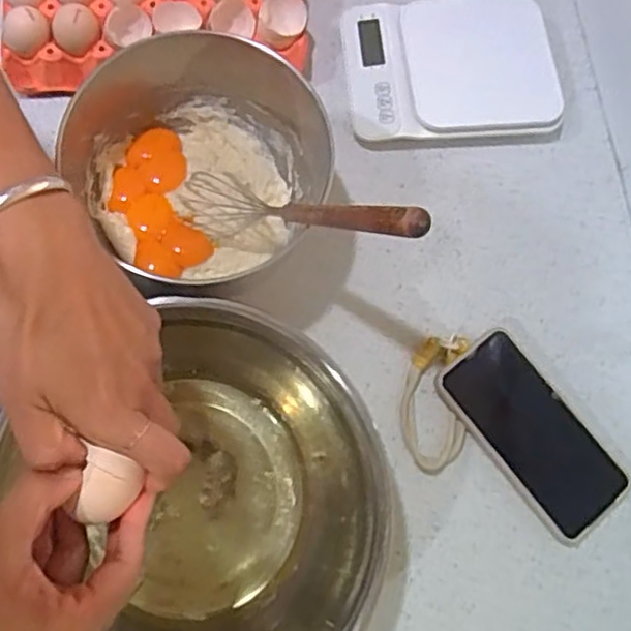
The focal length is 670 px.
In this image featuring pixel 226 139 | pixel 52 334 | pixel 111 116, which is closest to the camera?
pixel 52 334

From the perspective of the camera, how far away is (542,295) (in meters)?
0.651

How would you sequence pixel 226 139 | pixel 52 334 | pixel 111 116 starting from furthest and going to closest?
pixel 226 139 > pixel 111 116 > pixel 52 334

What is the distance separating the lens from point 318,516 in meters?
0.557

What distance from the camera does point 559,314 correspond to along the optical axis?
0.649m

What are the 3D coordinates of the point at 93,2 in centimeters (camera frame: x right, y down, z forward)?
(-21.2, -30.0, 60.0)

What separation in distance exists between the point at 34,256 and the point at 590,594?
526 millimetres

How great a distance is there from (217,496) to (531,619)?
0.267m

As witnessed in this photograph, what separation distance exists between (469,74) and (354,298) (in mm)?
240

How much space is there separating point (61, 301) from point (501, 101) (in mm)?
490

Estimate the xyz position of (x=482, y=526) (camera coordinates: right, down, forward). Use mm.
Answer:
(134, 171, 599)

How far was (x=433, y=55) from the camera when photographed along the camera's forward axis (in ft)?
2.125

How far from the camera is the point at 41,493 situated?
0.289 meters

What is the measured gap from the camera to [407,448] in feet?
1.966

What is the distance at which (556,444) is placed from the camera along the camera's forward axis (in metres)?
0.605

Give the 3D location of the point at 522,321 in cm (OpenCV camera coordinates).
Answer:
(18.4, 0.3, 64.4)

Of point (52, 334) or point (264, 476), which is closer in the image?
point (52, 334)

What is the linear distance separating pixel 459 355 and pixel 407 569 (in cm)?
18.1

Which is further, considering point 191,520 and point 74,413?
point 191,520

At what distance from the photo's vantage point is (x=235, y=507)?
1.897ft

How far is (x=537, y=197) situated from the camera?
671 mm

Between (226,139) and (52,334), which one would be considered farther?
(226,139)

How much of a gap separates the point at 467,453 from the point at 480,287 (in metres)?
0.150
